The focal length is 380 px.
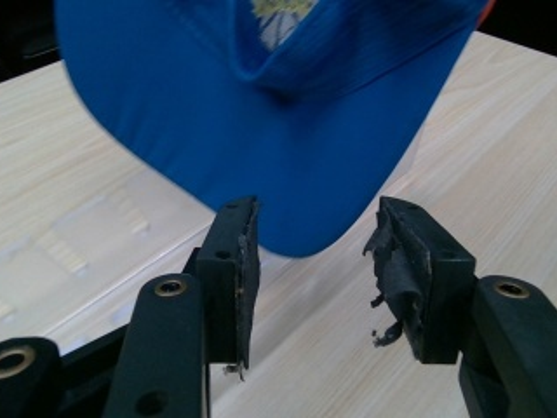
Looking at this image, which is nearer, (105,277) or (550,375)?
(550,375)

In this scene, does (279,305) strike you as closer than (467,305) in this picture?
No

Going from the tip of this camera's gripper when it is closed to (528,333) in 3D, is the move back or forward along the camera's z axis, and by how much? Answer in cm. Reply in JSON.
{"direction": "back", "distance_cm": 5.5}

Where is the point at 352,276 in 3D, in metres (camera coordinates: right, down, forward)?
(0.045, 0.041, 0.231)

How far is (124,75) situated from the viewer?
0.17 m

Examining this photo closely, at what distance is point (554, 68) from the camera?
1.234ft

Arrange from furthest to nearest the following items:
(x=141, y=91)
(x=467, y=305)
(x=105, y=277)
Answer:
(x=105, y=277) → (x=141, y=91) → (x=467, y=305)

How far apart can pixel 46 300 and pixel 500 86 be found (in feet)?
1.34

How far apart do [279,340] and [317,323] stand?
2.4cm

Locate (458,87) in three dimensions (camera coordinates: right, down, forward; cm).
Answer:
(17.4, -11.7, 35.9)

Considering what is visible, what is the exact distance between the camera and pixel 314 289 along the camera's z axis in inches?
8.89

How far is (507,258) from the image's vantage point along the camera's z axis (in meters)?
0.23

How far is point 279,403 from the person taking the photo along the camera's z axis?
0.611ft

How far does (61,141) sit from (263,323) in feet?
0.80

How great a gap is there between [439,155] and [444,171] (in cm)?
1.8

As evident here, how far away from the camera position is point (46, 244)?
25.7 cm

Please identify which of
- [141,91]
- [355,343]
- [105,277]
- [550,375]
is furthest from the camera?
[105,277]

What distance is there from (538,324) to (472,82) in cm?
36.7

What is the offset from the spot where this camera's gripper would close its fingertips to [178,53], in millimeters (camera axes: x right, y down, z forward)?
(-56, -76, 54)

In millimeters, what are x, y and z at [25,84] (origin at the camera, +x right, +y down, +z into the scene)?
(-261, -128, 392)

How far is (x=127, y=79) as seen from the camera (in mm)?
175

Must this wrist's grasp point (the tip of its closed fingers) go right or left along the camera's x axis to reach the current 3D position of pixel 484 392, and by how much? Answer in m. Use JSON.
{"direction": "right", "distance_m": 0.026}

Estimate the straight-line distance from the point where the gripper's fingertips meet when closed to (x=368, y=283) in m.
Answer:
0.13

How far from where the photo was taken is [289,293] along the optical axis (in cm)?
22.5

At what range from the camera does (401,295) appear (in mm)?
83

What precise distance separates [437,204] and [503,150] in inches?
3.47

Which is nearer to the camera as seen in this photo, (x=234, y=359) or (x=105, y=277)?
(x=234, y=359)
